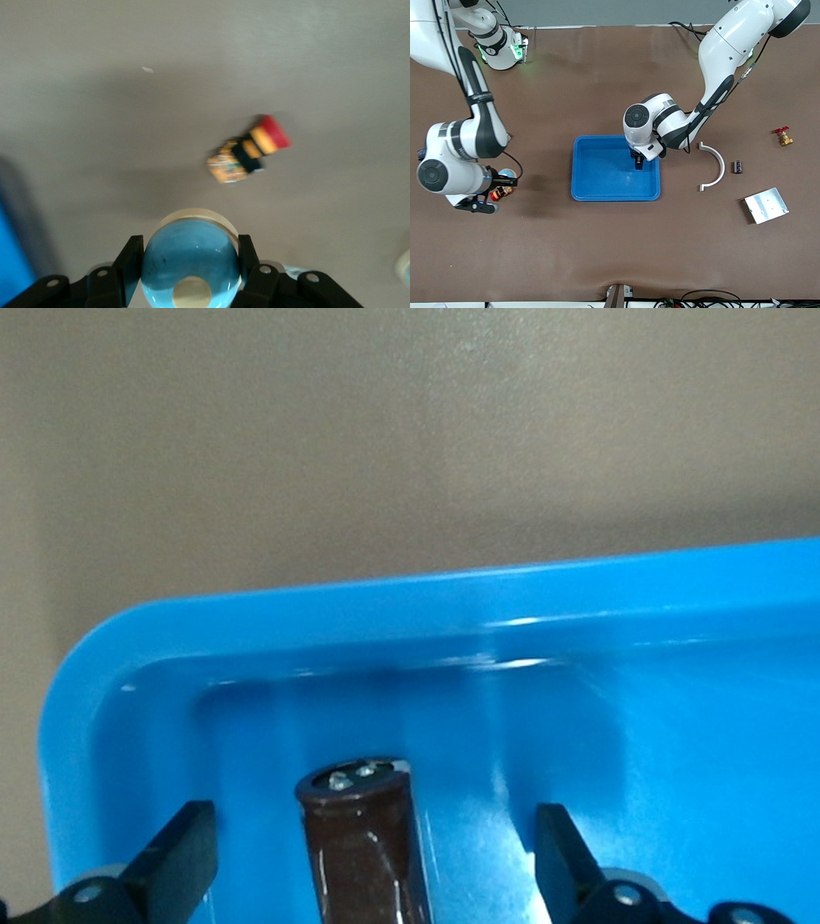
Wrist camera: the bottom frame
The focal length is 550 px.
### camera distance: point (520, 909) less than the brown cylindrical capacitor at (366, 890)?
no

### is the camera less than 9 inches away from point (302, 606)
yes

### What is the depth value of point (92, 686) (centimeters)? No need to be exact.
About 12 centimeters.

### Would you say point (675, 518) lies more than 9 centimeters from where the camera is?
yes

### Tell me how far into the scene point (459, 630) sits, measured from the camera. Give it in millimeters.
It's about 118 millimeters away.

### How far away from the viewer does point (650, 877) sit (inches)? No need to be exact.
Maybe 6 inches.

